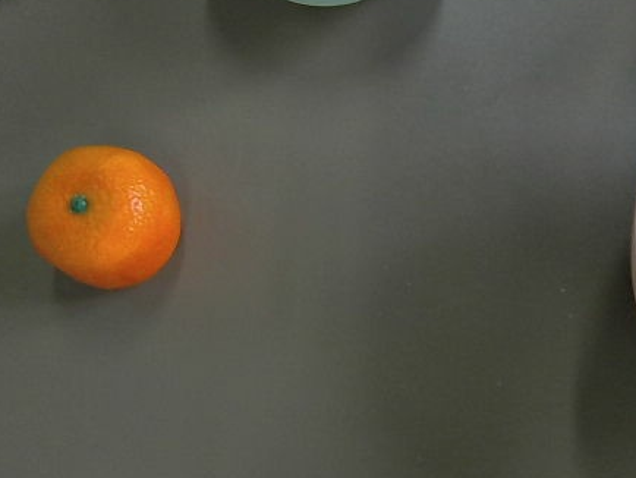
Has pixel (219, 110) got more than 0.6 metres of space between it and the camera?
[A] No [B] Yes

A

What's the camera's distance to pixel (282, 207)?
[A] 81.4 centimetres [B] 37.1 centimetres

B

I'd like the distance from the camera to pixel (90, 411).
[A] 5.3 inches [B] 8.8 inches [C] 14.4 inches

C

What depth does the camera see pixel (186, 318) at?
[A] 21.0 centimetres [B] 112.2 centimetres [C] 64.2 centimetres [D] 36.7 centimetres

D

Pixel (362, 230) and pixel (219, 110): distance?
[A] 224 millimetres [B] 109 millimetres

B

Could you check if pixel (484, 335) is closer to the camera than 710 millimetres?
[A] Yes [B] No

A

